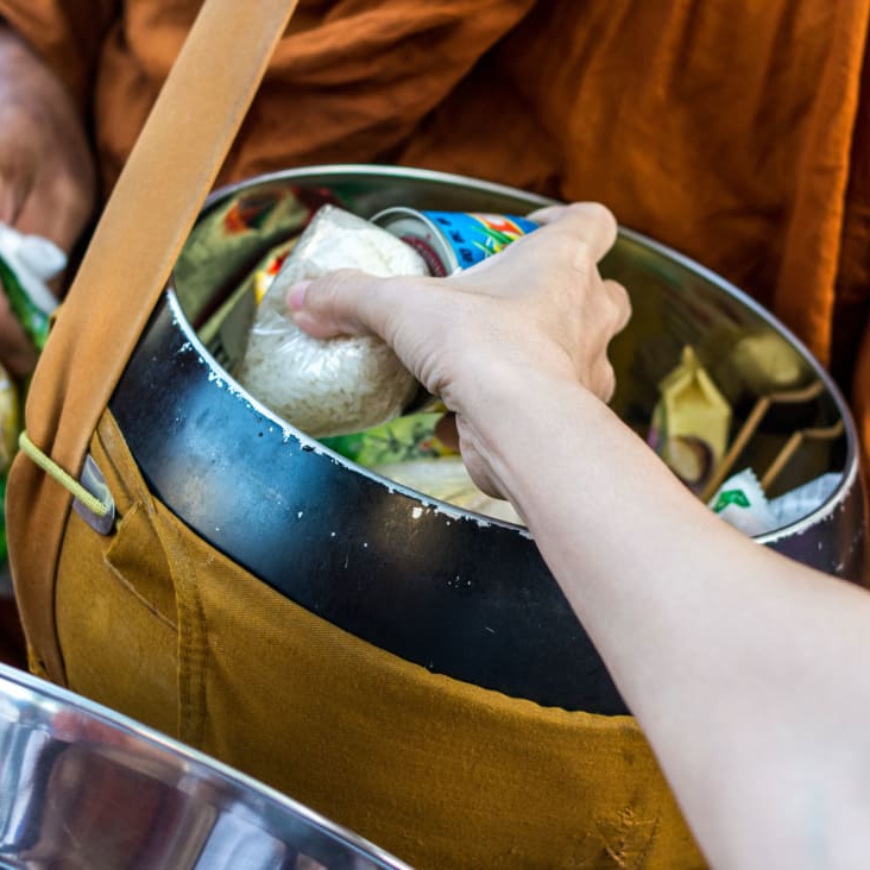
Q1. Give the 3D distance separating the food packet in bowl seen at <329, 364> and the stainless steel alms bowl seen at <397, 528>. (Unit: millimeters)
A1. 74 millimeters.

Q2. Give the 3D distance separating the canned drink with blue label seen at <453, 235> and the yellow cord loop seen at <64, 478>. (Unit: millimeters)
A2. 150 millimeters.

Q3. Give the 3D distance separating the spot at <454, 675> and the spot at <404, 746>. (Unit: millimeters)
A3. 28 millimeters.

